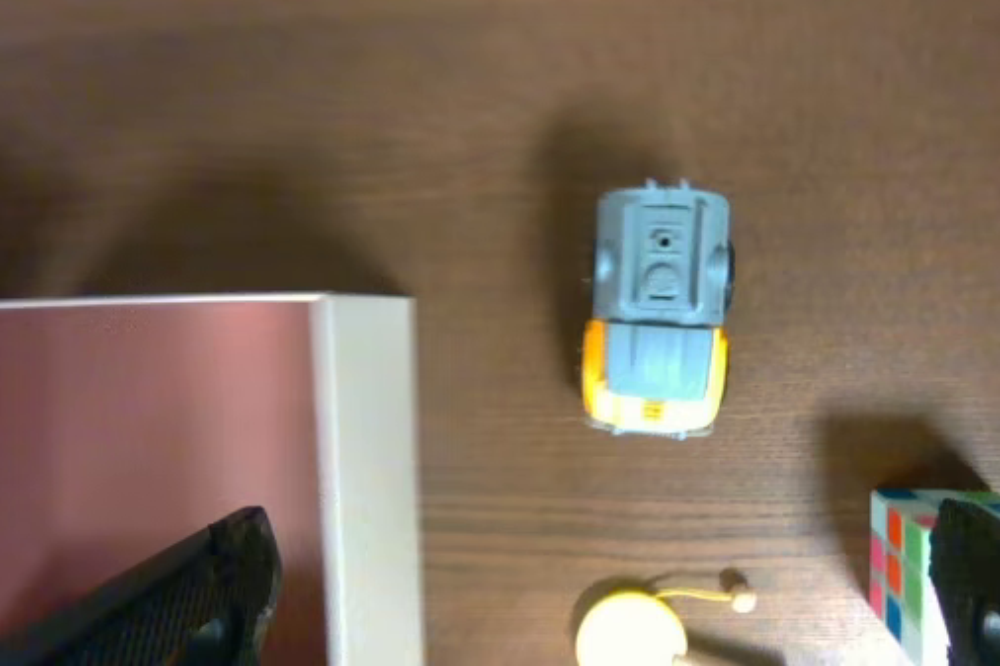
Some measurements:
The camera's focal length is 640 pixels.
**Question:** If a robot misplaced the puzzle cube at (902,508) onto the yellow disc's location, which direction in the image fixes it, right or left? Return JSON.
**Answer:** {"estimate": "right"}

**Question:** Consider two statements: the puzzle cube at (902,508) is to the right of the yellow disc, and the puzzle cube at (902,508) is to the left of the yellow disc. Which statement holds, the first claim or the second claim? Return JSON.
**Answer:** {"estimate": "the first claim"}

